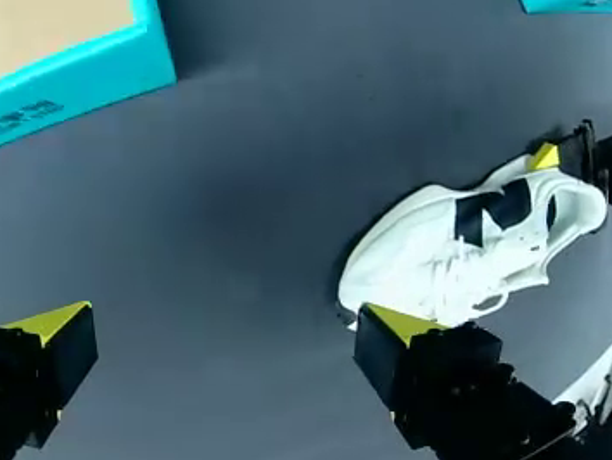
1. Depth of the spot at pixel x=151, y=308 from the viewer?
313 mm
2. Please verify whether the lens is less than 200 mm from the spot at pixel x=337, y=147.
no
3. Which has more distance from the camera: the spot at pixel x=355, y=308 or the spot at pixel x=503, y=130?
the spot at pixel x=503, y=130
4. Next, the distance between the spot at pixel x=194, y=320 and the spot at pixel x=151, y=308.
42 mm
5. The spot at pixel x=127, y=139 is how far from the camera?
273 mm
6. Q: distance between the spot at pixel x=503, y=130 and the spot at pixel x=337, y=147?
206 mm
